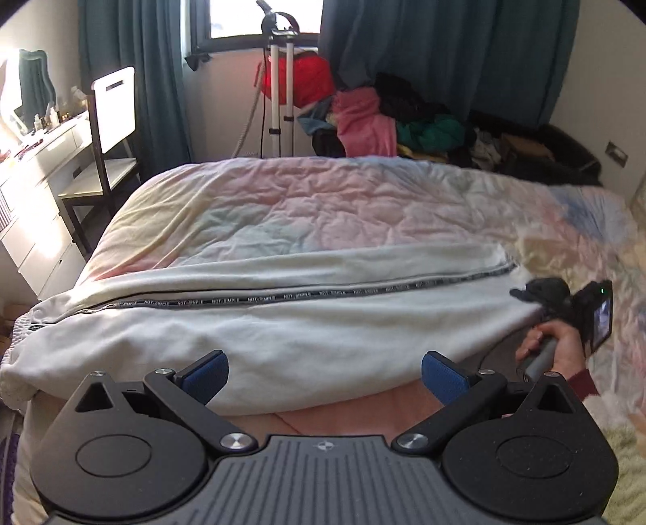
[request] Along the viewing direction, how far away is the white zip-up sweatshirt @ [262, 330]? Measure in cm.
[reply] Depth: 38.5 centimetres.
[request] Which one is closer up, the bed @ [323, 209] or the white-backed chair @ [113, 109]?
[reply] the bed
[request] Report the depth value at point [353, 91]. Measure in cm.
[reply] It's 134.1 centimetres away.
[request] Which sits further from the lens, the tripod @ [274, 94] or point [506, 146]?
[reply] Point [506, 146], by depth.
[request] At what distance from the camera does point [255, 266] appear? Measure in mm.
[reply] 479 millimetres or so.
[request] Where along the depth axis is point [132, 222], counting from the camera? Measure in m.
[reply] It's 0.544 metres away.
